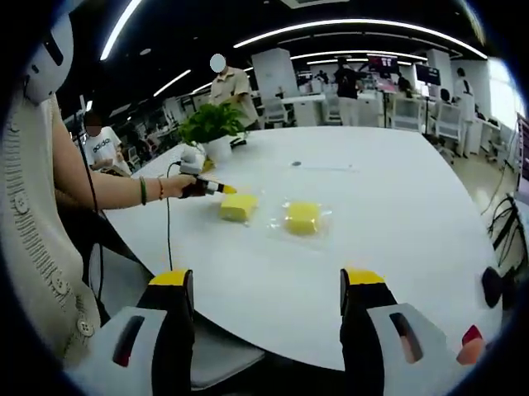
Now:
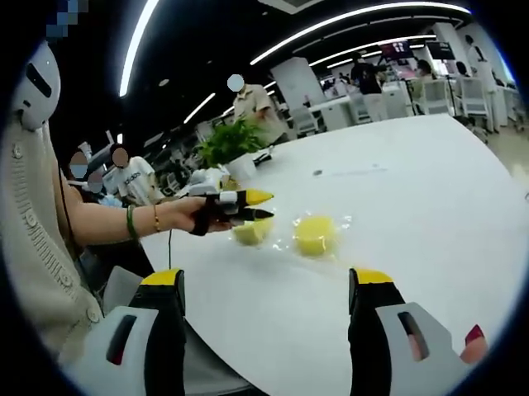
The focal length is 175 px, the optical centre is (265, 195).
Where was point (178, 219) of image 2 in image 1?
moved
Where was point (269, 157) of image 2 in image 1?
[244, 142]
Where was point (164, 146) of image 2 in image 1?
[128, 118]
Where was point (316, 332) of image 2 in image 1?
[316, 297]
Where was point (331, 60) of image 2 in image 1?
[314, 57]
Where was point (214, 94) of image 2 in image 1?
[189, 71]
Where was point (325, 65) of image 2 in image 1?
[305, 61]
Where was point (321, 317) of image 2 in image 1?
[318, 284]
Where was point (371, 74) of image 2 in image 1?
[352, 80]
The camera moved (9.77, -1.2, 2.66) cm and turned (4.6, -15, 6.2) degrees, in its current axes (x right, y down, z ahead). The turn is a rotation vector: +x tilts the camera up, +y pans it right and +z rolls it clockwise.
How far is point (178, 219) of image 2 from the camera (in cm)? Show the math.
In image 1: it moved, so can't triangulate
Estimated depth ≈ 31.1 cm
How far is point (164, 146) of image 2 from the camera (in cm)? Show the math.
In image 1: (128, 118)
Lens distortion: too large to triangulate
Estimated depth ≈ 501.4 cm
